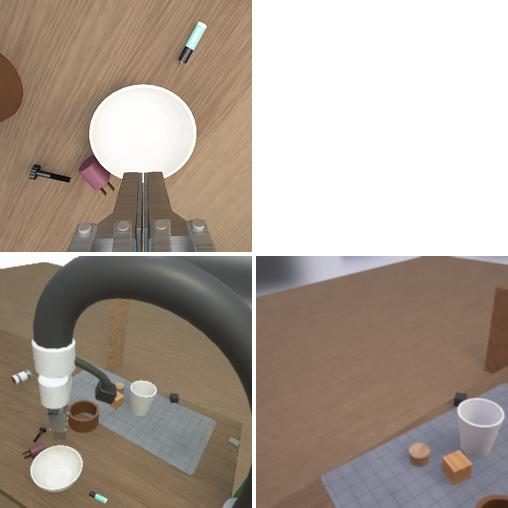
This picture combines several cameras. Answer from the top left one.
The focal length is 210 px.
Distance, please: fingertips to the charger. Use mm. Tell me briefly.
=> The fingertips are 145 millimetres from the charger.
